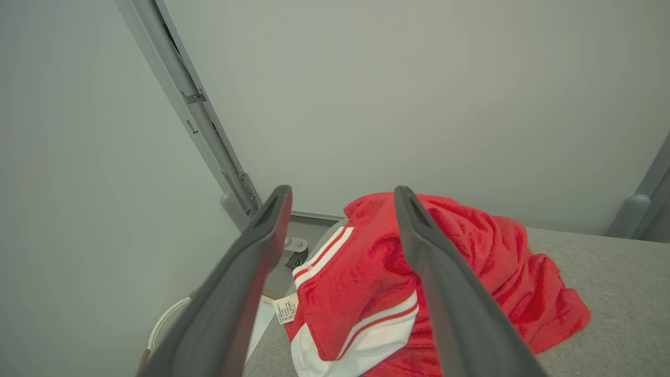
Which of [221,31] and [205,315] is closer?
[205,315]

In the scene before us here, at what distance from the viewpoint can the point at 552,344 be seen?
8.03 inches

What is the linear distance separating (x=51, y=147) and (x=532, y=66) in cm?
79.0

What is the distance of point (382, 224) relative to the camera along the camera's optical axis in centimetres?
20.0

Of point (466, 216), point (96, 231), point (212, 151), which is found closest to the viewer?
point (466, 216)

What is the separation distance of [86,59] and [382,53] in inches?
20.59

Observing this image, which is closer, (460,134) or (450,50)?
(450,50)

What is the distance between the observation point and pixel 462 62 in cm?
43.5

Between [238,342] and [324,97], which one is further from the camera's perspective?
[324,97]

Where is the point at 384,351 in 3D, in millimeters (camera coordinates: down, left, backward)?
(133, -39, -195)

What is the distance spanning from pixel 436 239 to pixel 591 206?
65.9 centimetres

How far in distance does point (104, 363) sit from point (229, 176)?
1.595 ft

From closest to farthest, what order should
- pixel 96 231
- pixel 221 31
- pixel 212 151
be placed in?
pixel 96 231, pixel 221 31, pixel 212 151

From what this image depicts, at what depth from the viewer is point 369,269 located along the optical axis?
0.18 m

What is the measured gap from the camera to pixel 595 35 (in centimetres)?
35.2

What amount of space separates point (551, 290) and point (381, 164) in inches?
17.01

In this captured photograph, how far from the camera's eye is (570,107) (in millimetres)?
417

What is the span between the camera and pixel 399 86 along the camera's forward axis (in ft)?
1.63

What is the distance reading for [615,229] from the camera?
1.655 ft

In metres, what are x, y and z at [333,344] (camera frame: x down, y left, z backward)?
(0.113, 0.001, -0.173)

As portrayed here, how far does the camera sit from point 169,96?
56.4cm

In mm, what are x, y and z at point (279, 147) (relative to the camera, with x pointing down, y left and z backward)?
(-91, 153, -702)

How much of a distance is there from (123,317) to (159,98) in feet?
1.50
